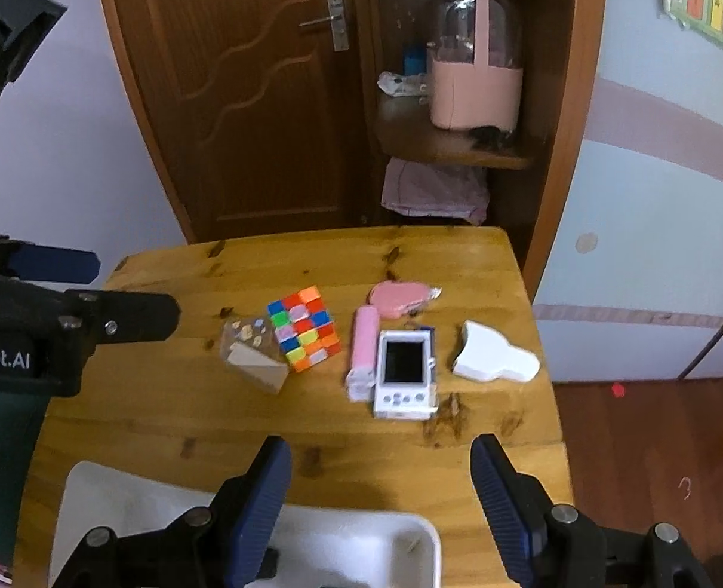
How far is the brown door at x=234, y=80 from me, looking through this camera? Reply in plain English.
I'd say 104.3 centimeters.

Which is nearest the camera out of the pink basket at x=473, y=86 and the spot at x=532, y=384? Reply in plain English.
The spot at x=532, y=384 is the nearer one.

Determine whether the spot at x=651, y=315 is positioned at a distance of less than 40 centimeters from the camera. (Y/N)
N

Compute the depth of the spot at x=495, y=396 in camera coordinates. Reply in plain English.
The depth is 33.3 centimeters.

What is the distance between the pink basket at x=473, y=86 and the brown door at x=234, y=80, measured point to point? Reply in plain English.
Around 83.8 centimeters, point to point.

